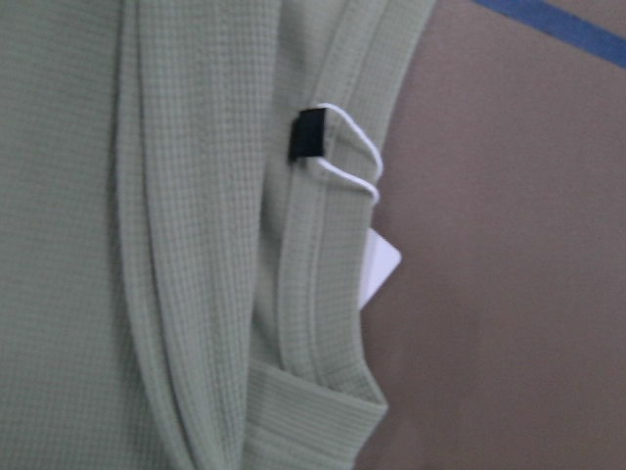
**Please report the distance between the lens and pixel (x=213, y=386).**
The depth is 5 inches.

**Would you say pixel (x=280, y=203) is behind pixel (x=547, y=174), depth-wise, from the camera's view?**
no

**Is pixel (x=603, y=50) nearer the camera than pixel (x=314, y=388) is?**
no

